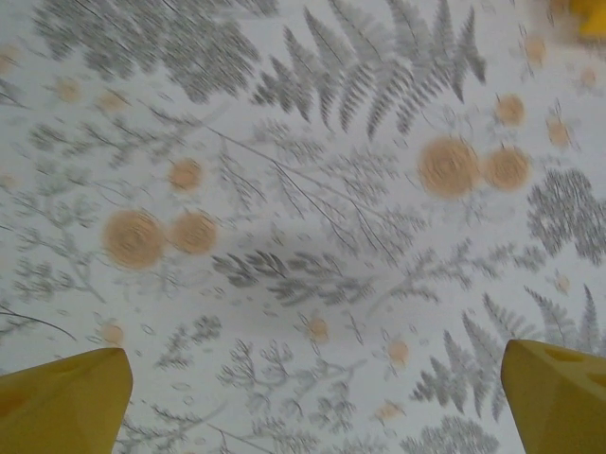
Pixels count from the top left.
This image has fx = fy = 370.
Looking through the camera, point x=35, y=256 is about 24cm away.
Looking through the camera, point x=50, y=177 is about 24cm away.
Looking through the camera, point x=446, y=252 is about 25cm away.
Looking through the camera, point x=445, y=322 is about 26cm away.
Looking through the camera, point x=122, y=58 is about 24cm away.
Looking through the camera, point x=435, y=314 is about 25cm away.
